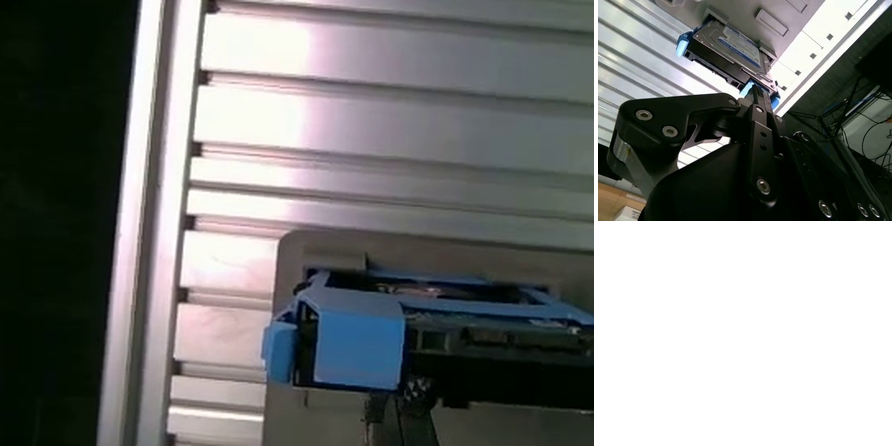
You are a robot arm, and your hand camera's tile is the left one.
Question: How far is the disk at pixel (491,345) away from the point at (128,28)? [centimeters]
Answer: 106.1 cm

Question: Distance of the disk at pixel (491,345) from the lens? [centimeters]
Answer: 19.7 cm

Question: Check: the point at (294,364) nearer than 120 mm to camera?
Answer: no

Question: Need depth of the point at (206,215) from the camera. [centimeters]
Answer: 36.2 cm

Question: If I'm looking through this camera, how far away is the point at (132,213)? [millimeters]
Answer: 363 mm

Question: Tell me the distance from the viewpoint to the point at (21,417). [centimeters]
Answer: 118.4 cm

